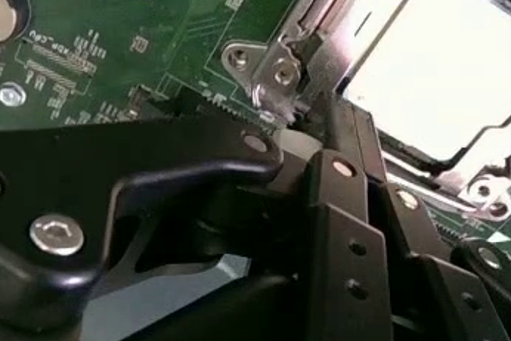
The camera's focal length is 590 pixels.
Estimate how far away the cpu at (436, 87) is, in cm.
15.6
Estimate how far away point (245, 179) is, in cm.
10.7
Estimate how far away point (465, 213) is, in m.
0.18
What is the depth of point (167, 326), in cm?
7.2
